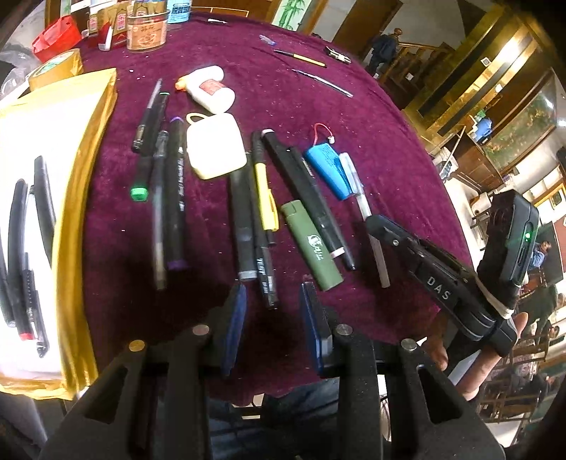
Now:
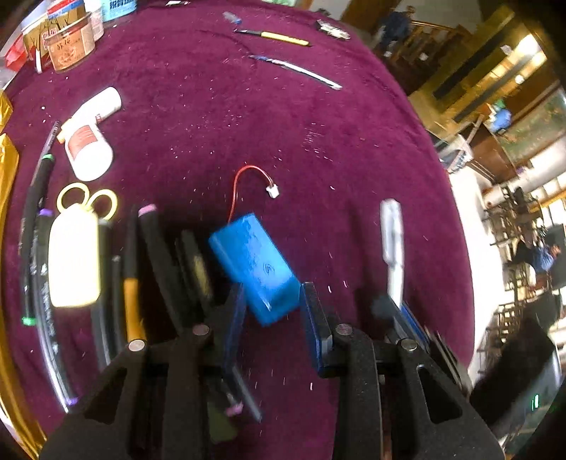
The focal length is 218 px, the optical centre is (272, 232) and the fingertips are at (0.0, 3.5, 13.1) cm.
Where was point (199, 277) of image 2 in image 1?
[306, 167]
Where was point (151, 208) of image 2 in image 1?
[271, 131]
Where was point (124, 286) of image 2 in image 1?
[255, 166]
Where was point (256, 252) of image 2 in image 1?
[334, 159]
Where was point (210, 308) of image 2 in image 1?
[316, 182]
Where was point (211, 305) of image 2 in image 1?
[316, 181]
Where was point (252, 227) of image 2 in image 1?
[329, 148]
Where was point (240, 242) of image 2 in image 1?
[324, 154]
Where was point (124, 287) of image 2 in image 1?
[255, 167]
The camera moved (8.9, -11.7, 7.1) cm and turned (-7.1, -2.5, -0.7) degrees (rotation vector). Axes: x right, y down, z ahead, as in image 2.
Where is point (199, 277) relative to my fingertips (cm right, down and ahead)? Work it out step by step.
In image 1: (306, 167)
Lens distortion: small
Corrected for the turn = (306, 167) rotated by (7.1, 2.5, 0.7) degrees = (319, 136)
Shift in y = 136 - 277 = -141 px
Pixels from centre = 136 - 232 = -96 px
Depth = (focal length · move down - pixels from centre · move ahead) / shift = (218 · (-11.7) - (-96) · 7.1) / (-141) = (-2550.6 - (-681.6)) / (-141) = -1869 / (-141) = 13.3 cm
Right of the camera ≈ -4.7 cm
Down from the camera ≈ 2.9 cm
Offset = (right, down, depth) - fingertips = (-4.7, 2.9, 13.3) - (0.0, 3.5, 13.1) = (-4.7, -0.6, 0.2) cm
Between the fingers? maybe
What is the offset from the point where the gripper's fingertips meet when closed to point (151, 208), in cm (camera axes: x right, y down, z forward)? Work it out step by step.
In image 1: (271, 131)
Lens distortion: too large to triangulate
Estimated depth ≈ 12.8 cm
Right of the camera ≈ -8.0 cm
Down from the camera ≈ -1.6 cm
Offset = (right, down, depth) - fingertips = (-8.0, -1.6, 12.8) - (0.0, 3.5, 13.1) = (-8.0, -5.1, -0.3) cm
Between the fingers? no
